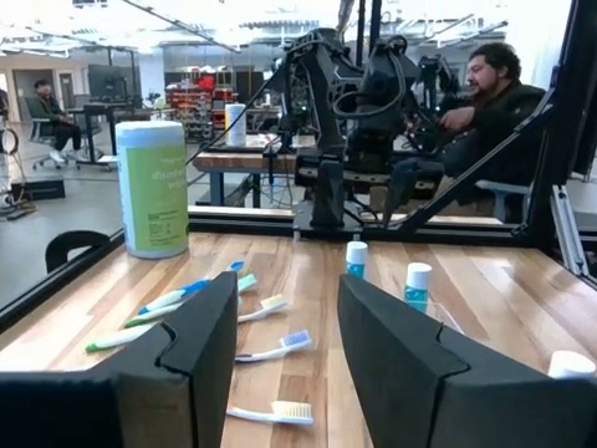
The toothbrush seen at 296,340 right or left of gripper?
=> Right.
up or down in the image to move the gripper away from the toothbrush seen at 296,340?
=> Up.
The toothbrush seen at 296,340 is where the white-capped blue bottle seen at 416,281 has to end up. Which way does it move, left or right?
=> Left.
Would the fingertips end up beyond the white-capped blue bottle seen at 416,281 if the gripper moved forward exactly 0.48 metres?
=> Yes.
